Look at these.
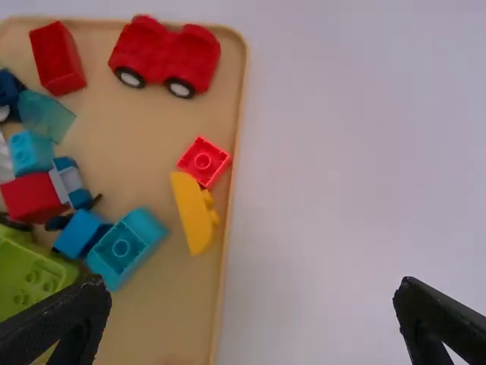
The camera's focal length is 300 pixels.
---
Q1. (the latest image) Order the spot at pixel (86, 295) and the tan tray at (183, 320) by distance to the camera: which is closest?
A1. spot at pixel (86, 295)

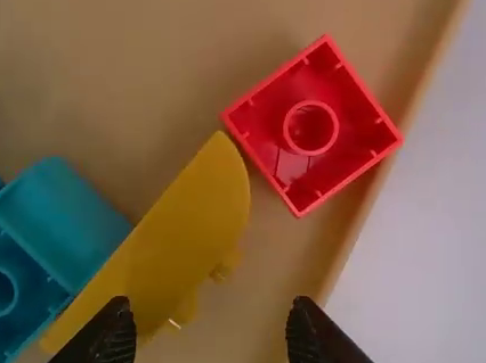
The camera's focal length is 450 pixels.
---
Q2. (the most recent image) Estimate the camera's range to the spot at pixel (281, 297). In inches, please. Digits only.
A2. 5

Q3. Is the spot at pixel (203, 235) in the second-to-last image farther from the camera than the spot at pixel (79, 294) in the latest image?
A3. Yes

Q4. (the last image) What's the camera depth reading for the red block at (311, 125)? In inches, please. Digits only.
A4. 5

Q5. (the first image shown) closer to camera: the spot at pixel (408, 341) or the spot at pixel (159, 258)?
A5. spot at pixel (408, 341)

